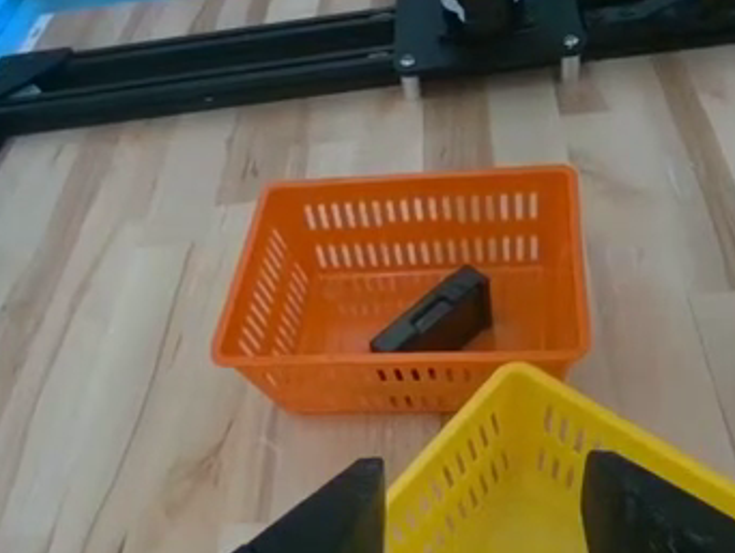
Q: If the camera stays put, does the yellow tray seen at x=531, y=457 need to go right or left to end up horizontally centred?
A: left
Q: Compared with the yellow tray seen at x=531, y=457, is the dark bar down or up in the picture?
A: up
